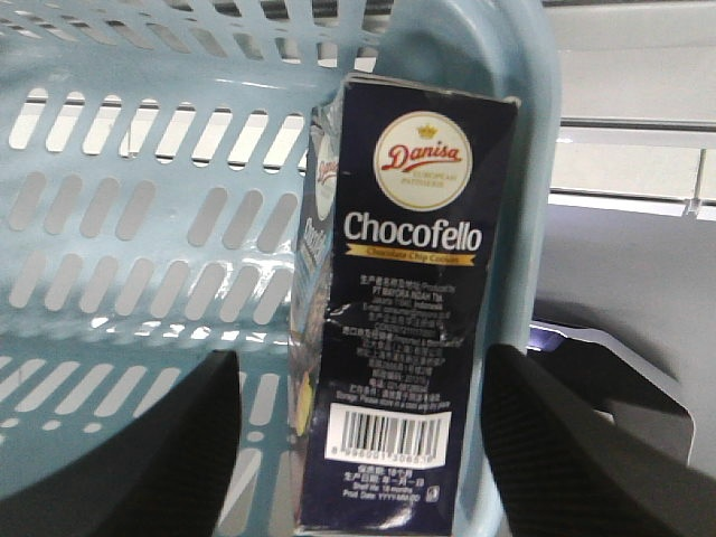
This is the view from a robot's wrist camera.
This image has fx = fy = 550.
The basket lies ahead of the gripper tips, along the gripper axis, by 17.9 cm.
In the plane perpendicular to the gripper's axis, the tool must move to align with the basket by 9.9 cm left and 3.4 cm up.
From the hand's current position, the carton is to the right.
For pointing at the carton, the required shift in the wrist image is up.
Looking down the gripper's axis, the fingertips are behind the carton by 2.2 cm.
